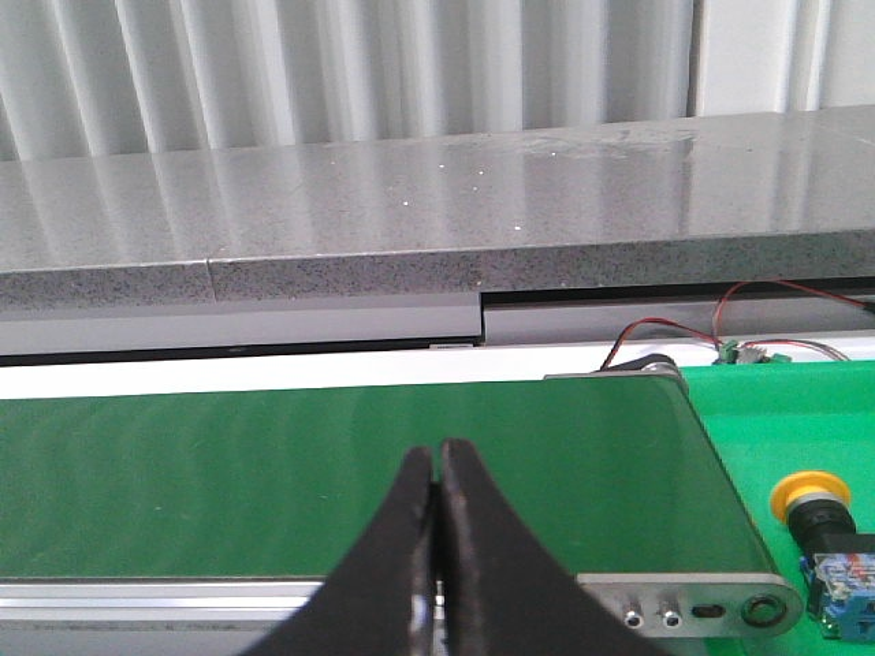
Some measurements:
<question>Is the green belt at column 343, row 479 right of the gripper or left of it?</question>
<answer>Left, as far as I can tell.</answer>
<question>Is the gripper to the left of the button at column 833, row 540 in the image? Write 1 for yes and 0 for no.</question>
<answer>1</answer>
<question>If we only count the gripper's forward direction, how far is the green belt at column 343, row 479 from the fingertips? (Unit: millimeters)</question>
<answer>I'd say 175 mm.</answer>
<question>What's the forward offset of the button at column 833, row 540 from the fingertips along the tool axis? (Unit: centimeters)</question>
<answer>Approximately 16.0 cm.</answer>
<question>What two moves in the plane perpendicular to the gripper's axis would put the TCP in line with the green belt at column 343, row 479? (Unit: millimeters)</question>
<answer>Move 47 mm left and 117 mm down.</answer>
